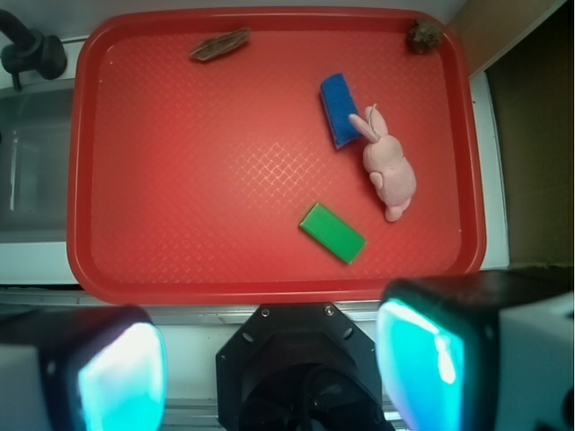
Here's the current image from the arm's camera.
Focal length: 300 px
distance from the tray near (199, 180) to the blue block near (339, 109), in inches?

~6.2 in

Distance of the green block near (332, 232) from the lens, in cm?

~28.6 cm

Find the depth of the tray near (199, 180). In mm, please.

~295 mm

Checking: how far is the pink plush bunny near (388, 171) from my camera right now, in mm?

~272 mm

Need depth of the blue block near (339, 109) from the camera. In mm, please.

~294 mm

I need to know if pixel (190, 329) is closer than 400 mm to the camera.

yes

